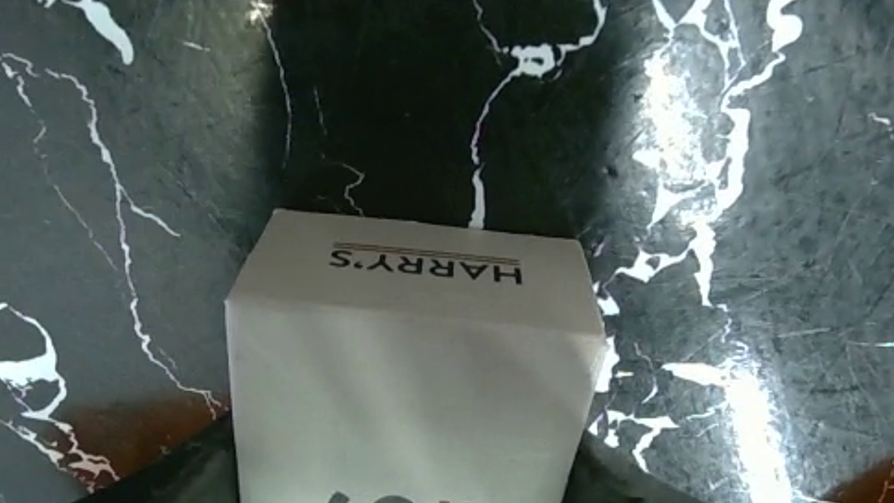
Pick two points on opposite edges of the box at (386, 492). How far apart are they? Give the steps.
Real span ≈ 5.3 cm
Edges: (242, 492), (561, 492)
Span in the image = 561 - 242 = 319 px
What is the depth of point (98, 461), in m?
0.17
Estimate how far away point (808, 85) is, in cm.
11.3
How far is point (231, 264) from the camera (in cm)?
13.9
